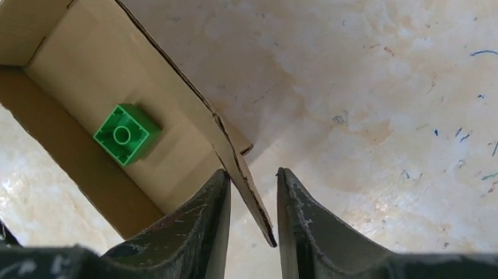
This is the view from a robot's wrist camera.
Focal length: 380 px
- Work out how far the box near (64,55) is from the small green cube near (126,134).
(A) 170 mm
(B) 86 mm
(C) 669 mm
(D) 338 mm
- (B)
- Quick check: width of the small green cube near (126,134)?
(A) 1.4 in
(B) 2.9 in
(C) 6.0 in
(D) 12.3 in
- (A)
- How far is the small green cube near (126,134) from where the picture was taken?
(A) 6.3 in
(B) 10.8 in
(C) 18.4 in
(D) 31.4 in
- (B)
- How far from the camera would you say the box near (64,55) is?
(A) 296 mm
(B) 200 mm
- (A)
